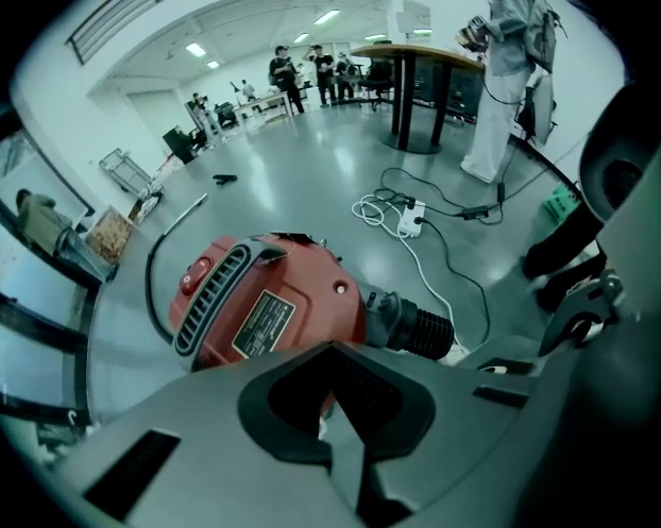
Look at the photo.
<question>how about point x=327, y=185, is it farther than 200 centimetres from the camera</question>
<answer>Nope.</answer>
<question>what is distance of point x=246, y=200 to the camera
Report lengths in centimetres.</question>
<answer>97.8 centimetres.</answer>
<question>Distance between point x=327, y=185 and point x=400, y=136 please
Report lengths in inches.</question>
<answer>31.7 inches.</answer>
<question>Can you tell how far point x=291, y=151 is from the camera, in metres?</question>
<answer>1.280 metres.</answer>
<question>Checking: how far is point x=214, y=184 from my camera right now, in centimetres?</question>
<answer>122.9 centimetres.</answer>
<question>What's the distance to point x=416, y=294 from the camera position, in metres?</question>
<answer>0.545 metres.</answer>
